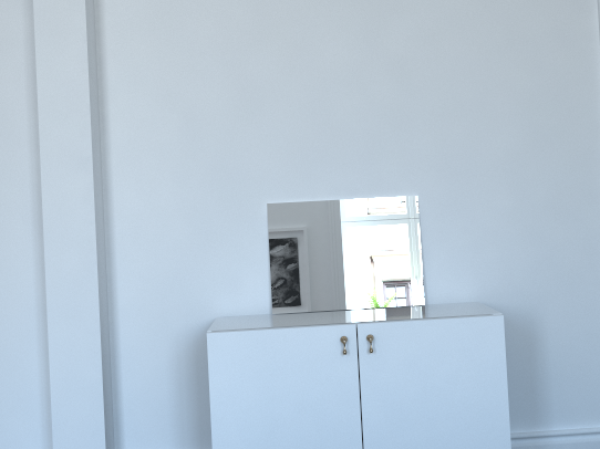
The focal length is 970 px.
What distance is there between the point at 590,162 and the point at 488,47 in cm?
72

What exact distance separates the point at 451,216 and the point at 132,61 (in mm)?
1630

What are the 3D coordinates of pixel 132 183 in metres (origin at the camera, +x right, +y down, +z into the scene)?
(-0.76, -0.19, 4.49)

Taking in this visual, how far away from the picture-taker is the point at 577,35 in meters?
4.49

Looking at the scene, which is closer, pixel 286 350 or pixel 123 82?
pixel 286 350

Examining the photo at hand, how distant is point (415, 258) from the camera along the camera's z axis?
176 inches

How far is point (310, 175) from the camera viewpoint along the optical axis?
449cm

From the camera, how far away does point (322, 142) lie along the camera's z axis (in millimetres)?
4491

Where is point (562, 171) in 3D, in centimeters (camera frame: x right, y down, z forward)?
(123, -25, 450)

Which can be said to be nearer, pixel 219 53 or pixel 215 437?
pixel 215 437

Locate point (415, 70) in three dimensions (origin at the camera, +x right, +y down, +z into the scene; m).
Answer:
(0.54, -0.72, 4.49)

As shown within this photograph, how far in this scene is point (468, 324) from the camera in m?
3.94

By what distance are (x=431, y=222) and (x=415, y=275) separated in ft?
0.85

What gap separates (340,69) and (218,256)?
1.03 meters

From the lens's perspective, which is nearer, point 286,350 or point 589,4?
point 286,350

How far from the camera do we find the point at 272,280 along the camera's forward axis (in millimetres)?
4456

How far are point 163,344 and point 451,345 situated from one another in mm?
1349

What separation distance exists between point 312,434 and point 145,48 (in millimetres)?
1889

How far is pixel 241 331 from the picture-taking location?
12.9 feet

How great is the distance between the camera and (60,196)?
4285mm

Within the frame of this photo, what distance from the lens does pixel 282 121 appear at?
177 inches
